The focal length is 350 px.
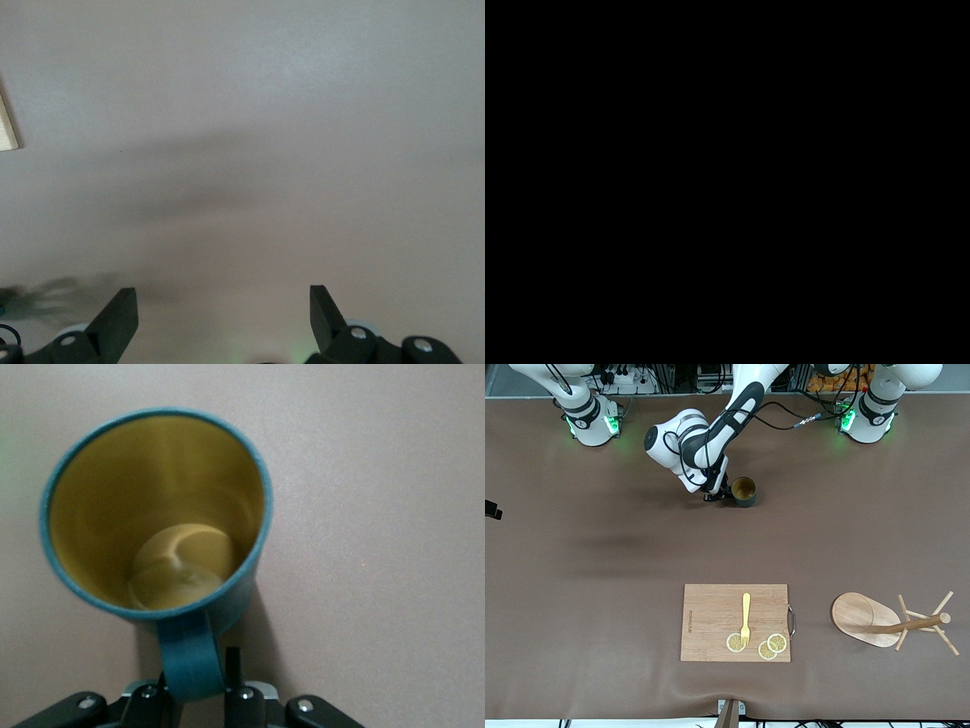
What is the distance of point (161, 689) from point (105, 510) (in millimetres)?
81

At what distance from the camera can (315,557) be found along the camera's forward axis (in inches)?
8.07

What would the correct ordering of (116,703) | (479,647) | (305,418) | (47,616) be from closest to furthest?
(116,703) < (479,647) < (47,616) < (305,418)

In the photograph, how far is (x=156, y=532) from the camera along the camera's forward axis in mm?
194

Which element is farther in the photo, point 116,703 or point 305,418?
point 305,418

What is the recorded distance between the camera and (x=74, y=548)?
0.133 m

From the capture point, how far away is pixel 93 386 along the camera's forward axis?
304 millimetres

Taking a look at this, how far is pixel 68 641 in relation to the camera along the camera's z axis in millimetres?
209

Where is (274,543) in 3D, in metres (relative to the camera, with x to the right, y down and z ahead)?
(0.019, -0.002, 0.213)

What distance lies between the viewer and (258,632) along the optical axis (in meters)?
0.193

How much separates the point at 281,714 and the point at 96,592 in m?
0.081

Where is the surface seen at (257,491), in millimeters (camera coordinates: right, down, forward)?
(6, -21, 133)

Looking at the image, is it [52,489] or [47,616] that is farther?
[47,616]

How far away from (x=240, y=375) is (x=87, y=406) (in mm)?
135

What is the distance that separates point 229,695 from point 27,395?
342 mm

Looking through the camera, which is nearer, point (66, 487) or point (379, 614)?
point (66, 487)

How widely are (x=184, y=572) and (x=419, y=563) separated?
0.129 metres

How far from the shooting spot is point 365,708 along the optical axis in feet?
0.556

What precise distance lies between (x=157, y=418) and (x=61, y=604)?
0.153m

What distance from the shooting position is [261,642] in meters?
0.190

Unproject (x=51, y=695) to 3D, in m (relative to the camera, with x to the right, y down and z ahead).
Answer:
(-0.113, 0.088, 0.198)

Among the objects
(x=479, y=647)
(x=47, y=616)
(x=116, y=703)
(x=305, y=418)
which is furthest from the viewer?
(x=305, y=418)

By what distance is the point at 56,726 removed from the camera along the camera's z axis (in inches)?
3.75
